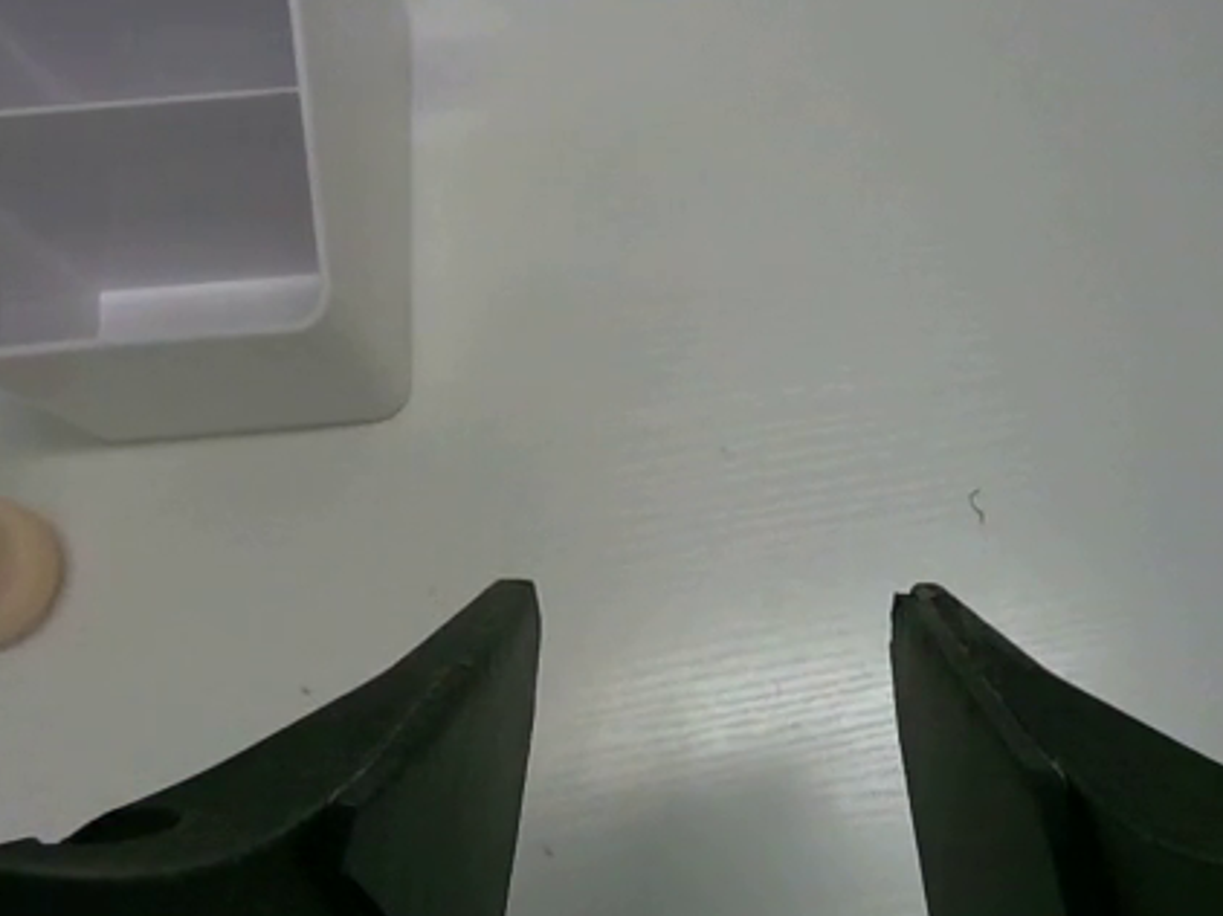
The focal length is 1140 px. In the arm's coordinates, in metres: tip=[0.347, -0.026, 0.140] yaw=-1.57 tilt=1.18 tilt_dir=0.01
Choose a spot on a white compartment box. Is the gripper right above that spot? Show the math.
White compartment box: pixel (143, 36)
Spot straight below the gripper: (735, 714)
Gap right in the image ≈ -0.152 m
Gap up in the image ≈ 0.170 m
Image right, in the arm's axes = (cos(yaw), sin(yaw)) = (cos(-1.57), sin(-1.57)) = (0.001, -1.000)
Image up, in the arm's axes = (-sin(yaw), cos(yaw)) = (1.000, 0.001)
Move = gap right × image right + gap up × image up = -0.152 × (0.001, -1.000) + 0.170 × (1.000, 0.001) = (0.170, 0.152) m
New position = tip + move = (0.347, -0.026) + (0.170, 0.152) = (0.517, 0.126) m
Distance to move = √(0.170² + 0.152²) = 0.228 m
Lined up (within 0.02 m)? 0.228 ≥ 0.02, so no
